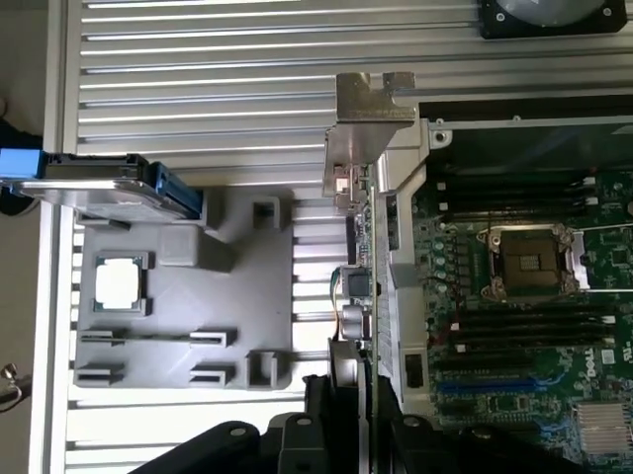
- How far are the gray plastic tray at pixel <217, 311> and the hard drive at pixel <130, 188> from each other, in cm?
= 17.2
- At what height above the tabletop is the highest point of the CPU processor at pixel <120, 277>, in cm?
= 2.3
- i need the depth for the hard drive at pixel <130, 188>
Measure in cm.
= 27.0
